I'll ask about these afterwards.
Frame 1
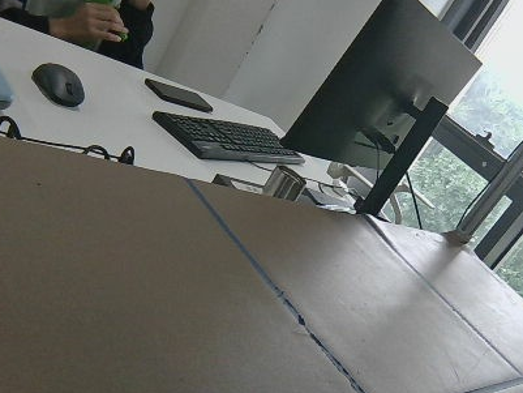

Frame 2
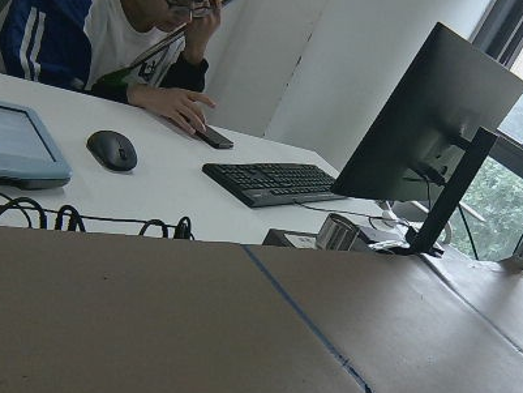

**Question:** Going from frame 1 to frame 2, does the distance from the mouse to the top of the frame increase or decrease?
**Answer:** increase

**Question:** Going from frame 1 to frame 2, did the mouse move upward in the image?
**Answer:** no

